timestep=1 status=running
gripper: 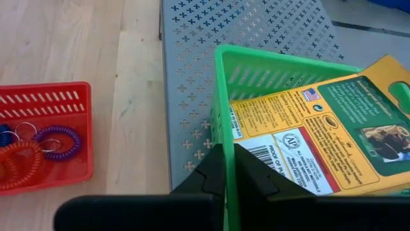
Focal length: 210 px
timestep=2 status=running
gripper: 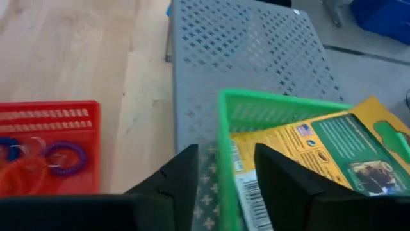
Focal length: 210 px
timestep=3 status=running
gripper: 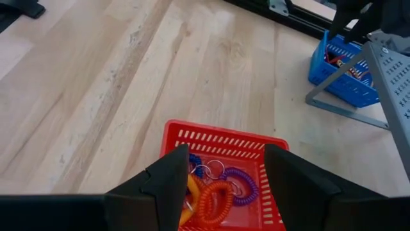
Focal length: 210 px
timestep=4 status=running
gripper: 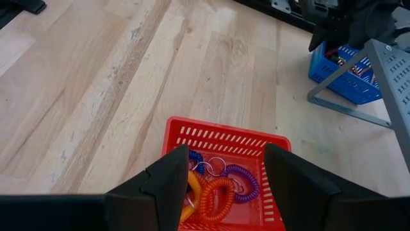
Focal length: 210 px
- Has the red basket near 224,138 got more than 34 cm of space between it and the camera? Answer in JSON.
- {"estimate": false}
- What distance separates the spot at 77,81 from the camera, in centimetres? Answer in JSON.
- {"estimate_cm": 27.8}
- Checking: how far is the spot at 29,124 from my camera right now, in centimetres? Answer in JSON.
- {"estimate_cm": 23.6}
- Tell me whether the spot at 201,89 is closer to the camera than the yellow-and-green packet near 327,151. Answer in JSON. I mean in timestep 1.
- {"estimate": false}
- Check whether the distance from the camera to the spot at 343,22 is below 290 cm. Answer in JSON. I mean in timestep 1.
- {"estimate": true}
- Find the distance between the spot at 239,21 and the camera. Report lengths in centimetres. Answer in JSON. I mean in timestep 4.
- {"estimate_cm": 44.5}
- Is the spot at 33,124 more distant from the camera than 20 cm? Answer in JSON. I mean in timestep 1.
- {"estimate": true}
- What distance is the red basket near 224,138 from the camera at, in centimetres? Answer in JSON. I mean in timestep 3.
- {"estimate_cm": 25.3}
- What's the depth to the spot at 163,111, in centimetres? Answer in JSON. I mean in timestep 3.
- {"estimate_cm": 29.7}
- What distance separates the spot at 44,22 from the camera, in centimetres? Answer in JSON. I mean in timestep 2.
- {"estimate_cm": 35.5}
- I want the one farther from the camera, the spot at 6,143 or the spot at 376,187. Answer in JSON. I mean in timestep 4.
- {"estimate": "spot at 376,187"}
